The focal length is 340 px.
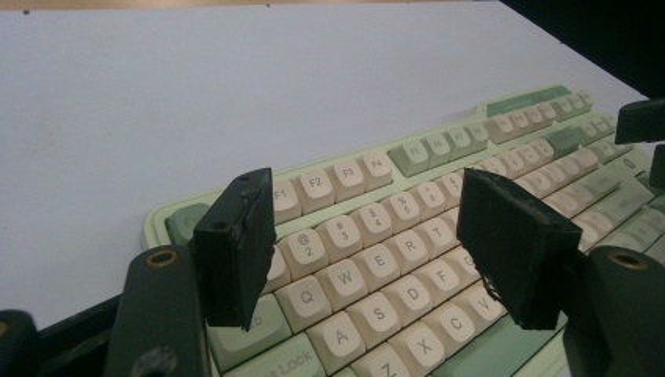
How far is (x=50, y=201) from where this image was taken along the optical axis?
167 millimetres

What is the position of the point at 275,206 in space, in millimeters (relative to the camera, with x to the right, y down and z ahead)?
(-25, 8, 150)

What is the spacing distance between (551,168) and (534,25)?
38.4 cm

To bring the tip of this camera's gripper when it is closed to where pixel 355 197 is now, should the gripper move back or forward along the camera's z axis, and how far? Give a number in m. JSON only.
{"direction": "forward", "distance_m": 0.063}

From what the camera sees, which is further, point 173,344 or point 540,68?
point 540,68

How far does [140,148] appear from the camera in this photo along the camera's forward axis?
0.656 feet

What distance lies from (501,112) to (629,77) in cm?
39.9

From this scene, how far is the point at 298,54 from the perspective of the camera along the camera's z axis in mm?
304

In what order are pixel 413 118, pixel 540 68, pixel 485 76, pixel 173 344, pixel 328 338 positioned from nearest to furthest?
1. pixel 173 344
2. pixel 328 338
3. pixel 413 118
4. pixel 485 76
5. pixel 540 68

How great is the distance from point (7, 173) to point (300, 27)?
0.260 meters

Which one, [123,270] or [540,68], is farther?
[540,68]

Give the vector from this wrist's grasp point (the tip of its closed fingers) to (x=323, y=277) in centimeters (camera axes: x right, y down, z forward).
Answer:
(-1.3, 3.5, 2.9)

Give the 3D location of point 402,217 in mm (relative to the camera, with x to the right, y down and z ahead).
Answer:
(34, 14, 166)

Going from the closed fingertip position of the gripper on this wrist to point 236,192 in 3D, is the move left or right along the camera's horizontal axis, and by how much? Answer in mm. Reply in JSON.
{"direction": "left", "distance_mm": 35}

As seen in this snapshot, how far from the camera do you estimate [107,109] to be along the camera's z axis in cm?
21.4

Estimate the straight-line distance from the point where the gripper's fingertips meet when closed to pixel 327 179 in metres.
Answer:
0.055

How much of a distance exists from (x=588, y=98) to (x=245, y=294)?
339 millimetres

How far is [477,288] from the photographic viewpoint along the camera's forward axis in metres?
0.157

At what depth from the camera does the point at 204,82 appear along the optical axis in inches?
9.88

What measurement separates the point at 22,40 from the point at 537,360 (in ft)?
1.195

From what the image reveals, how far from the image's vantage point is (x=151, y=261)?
7.1cm

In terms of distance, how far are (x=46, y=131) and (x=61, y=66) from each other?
6.4 centimetres

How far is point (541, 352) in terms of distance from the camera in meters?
0.148

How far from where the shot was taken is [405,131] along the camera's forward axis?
10.60 inches

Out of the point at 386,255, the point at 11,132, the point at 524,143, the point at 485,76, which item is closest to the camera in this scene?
the point at 386,255

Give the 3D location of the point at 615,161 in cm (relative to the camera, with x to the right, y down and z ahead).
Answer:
(21.9, -2.1, 26.1)

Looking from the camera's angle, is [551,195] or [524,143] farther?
[524,143]
